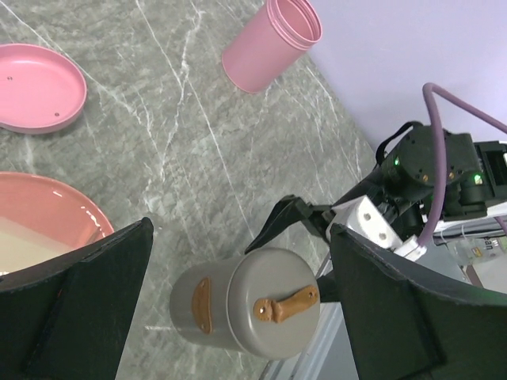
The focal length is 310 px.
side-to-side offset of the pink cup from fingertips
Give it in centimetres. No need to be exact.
It comes to 5 cm to the right.

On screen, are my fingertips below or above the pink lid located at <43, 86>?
In the picture, the fingertips are below the pink lid located at <43, 86>.

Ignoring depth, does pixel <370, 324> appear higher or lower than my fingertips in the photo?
Pixel <370, 324> is lower in the photo.

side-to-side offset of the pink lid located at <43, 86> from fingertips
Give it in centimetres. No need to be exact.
It comes to 25 cm to the left.

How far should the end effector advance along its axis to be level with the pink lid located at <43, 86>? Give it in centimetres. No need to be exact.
About 25 cm.

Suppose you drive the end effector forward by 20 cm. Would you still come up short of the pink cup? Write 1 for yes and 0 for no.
1

